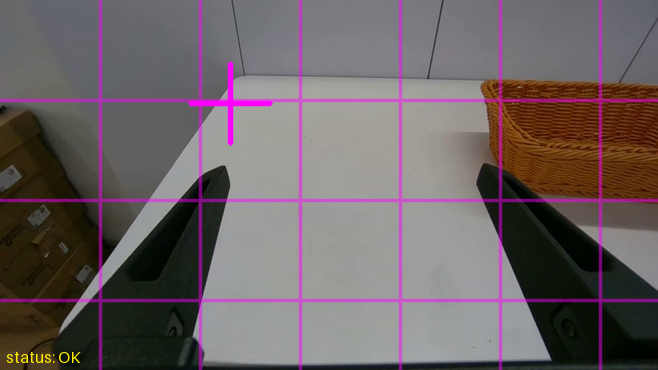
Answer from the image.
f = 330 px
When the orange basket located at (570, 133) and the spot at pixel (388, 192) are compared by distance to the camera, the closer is the spot at pixel (388, 192).
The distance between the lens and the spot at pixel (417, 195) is 0.431 meters.
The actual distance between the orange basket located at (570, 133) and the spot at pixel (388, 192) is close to 0.339 meters.
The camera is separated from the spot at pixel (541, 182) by 0.403 meters.
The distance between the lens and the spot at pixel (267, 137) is 0.520 meters.
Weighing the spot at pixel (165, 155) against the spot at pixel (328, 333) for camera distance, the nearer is the spot at pixel (328, 333).
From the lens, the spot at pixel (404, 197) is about 0.426 meters away.
